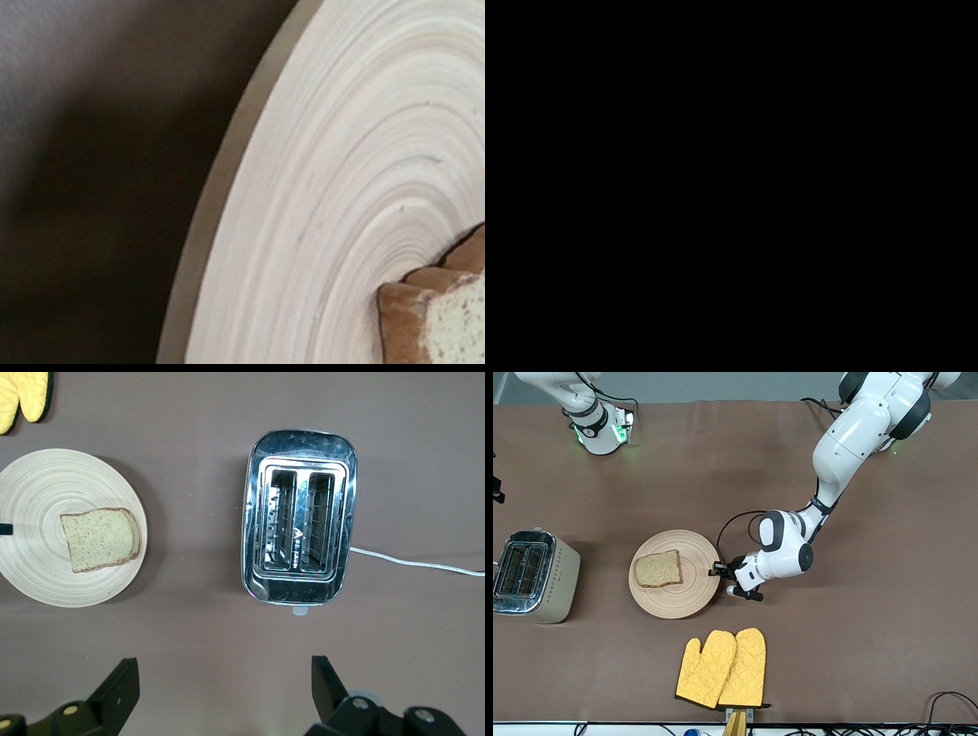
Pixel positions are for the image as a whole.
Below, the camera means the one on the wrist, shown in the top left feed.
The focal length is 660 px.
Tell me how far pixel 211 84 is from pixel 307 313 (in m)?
0.069

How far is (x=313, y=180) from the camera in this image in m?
0.174

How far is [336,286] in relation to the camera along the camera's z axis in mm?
197

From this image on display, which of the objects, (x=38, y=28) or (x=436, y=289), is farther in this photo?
(x=436, y=289)

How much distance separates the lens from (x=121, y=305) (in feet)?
0.545

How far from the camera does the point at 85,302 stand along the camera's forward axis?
158 millimetres

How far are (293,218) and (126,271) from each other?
0.044m

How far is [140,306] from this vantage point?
0.170 m

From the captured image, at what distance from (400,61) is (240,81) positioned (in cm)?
4.7

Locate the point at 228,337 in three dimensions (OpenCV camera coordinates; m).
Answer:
(-0.003, 0.035, 0.143)

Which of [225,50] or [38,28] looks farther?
[225,50]

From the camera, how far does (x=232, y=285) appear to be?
0.140 m

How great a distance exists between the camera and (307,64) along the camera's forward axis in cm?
15.2

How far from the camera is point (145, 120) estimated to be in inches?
6.70

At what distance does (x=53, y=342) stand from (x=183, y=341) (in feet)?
0.148

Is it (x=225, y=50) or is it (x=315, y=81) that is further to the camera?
(x=225, y=50)

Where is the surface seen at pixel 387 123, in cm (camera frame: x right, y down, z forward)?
(4.3, -1.7, 20.2)
